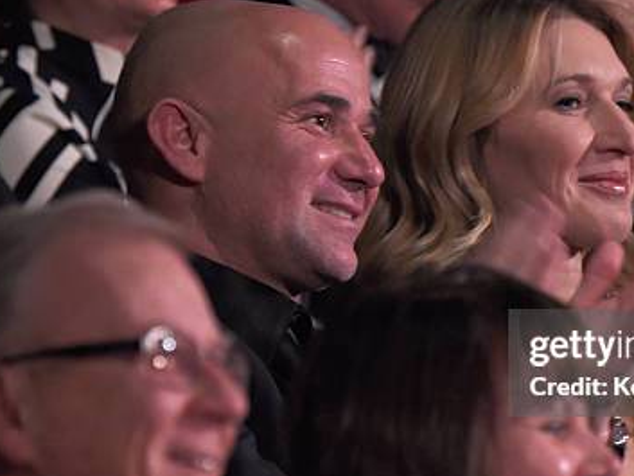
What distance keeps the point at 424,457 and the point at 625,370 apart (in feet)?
2.80

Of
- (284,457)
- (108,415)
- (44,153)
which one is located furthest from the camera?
(44,153)

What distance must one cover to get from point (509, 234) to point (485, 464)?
5.70 ft

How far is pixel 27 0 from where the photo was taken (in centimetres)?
909

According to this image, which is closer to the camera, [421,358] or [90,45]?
[421,358]

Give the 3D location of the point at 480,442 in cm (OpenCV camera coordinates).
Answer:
(17, 21, 551)

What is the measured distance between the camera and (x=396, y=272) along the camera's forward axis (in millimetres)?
7538

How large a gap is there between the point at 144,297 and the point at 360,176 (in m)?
2.36

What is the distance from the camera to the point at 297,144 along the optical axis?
7.47m

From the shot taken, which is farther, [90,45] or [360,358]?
[90,45]

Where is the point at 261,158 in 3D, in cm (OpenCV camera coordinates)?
(-8, -11, 746)

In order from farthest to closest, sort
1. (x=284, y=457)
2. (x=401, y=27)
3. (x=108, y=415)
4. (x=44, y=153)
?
1. (x=401, y=27)
2. (x=44, y=153)
3. (x=284, y=457)
4. (x=108, y=415)

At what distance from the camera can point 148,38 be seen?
7.63 m

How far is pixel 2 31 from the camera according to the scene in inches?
354

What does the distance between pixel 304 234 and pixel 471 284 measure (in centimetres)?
175

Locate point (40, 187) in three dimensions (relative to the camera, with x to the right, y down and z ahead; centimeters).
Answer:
(-43, -8, 829)

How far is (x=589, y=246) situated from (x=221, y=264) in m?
0.77

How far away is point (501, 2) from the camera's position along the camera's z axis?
805cm

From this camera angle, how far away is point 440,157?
25.8 ft

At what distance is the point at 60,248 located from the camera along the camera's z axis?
5.08m

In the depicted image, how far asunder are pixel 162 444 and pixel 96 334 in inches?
5.0

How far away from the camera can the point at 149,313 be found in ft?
16.8

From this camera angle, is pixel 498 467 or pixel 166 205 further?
pixel 166 205
